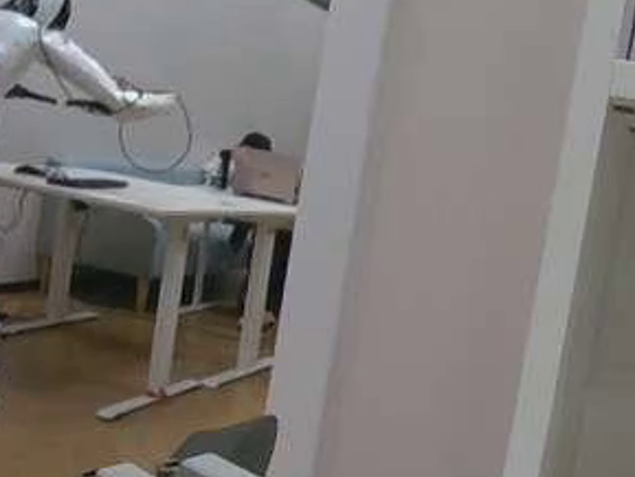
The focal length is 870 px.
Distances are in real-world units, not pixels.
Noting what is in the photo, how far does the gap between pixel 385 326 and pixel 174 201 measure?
8.710 feet

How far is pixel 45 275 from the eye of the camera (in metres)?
4.568

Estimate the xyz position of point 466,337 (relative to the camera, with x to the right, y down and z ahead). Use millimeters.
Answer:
(120, 79, 688)

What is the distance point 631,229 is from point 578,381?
130mm

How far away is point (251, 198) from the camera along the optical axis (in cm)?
407.6

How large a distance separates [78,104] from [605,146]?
2.658 m

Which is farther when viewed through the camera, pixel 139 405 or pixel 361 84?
pixel 139 405

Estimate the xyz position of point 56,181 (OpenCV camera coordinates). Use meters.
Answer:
(-0.945, -0.211, 3.318)

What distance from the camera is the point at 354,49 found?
707 millimetres

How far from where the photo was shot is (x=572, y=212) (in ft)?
1.347

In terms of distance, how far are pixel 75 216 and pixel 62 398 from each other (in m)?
1.062

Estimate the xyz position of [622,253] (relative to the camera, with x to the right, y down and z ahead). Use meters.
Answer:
(0.228, 0.011, 0.627)

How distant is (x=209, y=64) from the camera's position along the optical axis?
17.728 feet

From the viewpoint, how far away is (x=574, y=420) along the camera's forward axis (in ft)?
1.916

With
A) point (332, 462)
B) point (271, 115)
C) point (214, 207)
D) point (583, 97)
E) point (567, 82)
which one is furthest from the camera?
point (271, 115)

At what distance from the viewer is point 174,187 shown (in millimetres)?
3887

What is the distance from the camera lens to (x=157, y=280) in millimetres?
4604

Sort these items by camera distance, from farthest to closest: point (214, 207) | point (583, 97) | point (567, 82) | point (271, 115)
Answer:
1. point (271, 115)
2. point (214, 207)
3. point (567, 82)
4. point (583, 97)

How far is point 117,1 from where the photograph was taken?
15.444 ft

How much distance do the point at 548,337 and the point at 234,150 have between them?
4.101 m

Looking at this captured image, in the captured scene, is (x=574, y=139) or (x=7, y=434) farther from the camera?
(x=7, y=434)

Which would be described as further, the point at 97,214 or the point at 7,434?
the point at 97,214

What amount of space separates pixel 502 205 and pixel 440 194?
51 millimetres
